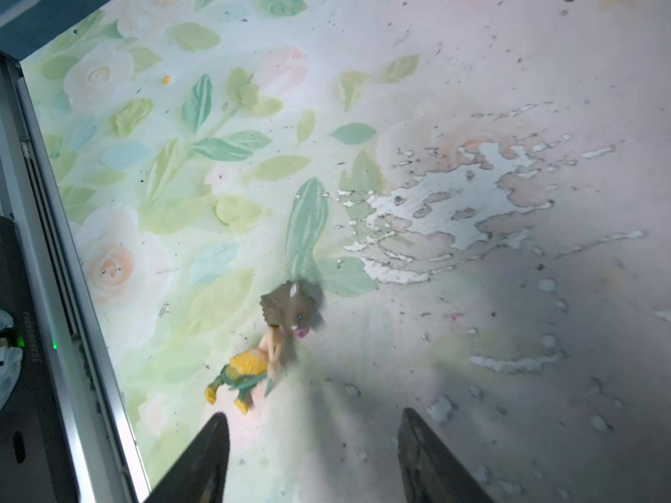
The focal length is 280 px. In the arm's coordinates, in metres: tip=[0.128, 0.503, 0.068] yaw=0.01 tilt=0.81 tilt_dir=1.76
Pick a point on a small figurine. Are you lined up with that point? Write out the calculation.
Small figurine: at (287, 304)
Where the gripper would land if lowered vertically: (325, 405)
Offset right in the picture ≈ -0.015 m
Offset up in the picture ≈ 0.044 m
Picture right, in the arm's axes = (cos(yaw), sin(yaw)) = (cos(0.01), sin(0.01)) = (1.000, 0.010)
Picture up, in the arm's axes = (-sin(yaw), cos(yaw)) = (-0.010, 1.000)
Move = offset right × picture right + offset up × picture up = -0.015 × (1.000, 0.010) + 0.044 × (-0.010, 1.000) = (-0.015, 0.044) m
Target = tip + move = (0.128, 0.503) + (-0.015, 0.044) = (0.113, 0.547) m
Distance to move = √((-0.015)² + 0.044²) = 0.046 m
Lined up (within 0.02 m)? 0.046 ≥ 0.02, so no
